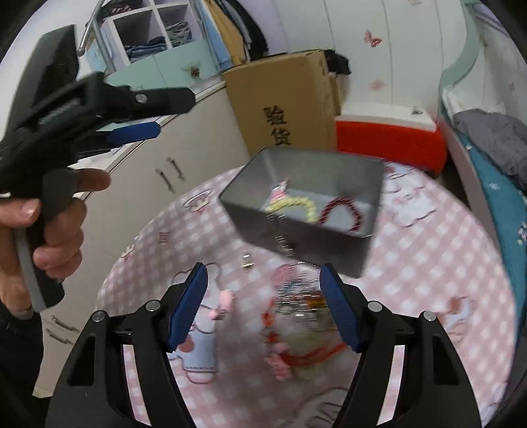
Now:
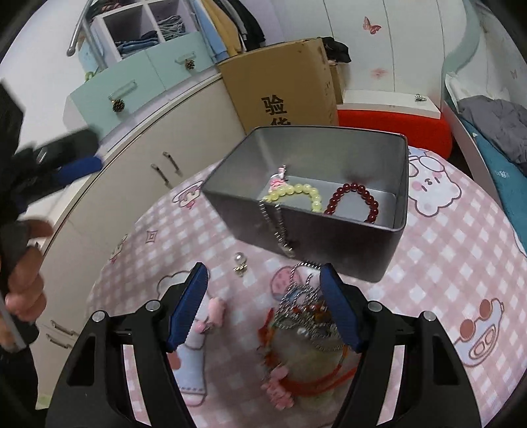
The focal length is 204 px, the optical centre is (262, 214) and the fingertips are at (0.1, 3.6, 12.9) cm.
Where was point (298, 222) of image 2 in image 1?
[297, 229]
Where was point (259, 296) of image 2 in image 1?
[263, 288]
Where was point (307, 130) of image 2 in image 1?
[306, 153]
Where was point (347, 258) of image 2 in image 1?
[334, 258]
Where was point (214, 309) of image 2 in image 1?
[225, 299]
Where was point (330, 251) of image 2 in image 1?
[320, 252]
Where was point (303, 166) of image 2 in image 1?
[301, 182]
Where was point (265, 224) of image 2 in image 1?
[269, 230]
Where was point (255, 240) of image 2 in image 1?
[260, 242]
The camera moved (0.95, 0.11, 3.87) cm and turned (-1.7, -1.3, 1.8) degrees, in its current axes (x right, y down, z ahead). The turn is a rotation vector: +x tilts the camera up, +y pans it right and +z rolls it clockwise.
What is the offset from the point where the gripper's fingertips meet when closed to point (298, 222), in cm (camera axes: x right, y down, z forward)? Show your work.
In image 1: (297, 229)
Lens distortion: small
Corrected for the turn = (297, 229) rotated by (1.7, 1.3, -1.8) degrees = (302, 222)
Shift in x = 302 − 298 = 4 px, too small to triangulate
Estimated depth ≈ 11.7 cm
Right of the camera = (x − centre x) × depth / focal length = (298 − 262) × 11.7 / 204 = 2.1 cm
Down from the camera = (y − centre y) × depth / focal length = (222 − 214) × 11.7 / 204 = 0.5 cm
Offset = (right, down, depth) − fingertips = (2.1, 0.5, 11.7) − (0.1, 3.6, 12.9) = (2.0, -3.1, -1.2) cm
Would the fingertips close on that exact spot? no
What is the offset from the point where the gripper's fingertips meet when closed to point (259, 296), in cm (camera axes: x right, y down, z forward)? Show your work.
In image 1: (263, 288)
Lens distortion: small
Corrected for the turn = (263, 288) rotated by (1.7, 1.3, -1.8) degrees = (270, 281)
Shift in y = 281 − 296 = -15 px
Pixels from centre = 281 − 214 = 67 px
Depth = (focal length × move down − pixels from centre × move ahead) / shift = (204 × 0.11 − 67 × 3.87) / (-15) = (22.44 − 259.29) / (-15) = -236.85 / (-15) = 15.8 cm
Right of the camera ≈ -0.3 cm
Down from the camera ≈ 6.8 cm
Offset = (right, down, depth) − fingertips = (-0.3, 6.8, 15.8) − (0.1, 3.6, 12.9) = (-0.4, 3.2, 2.9) cm
Would the fingertips close on that exact spot? no
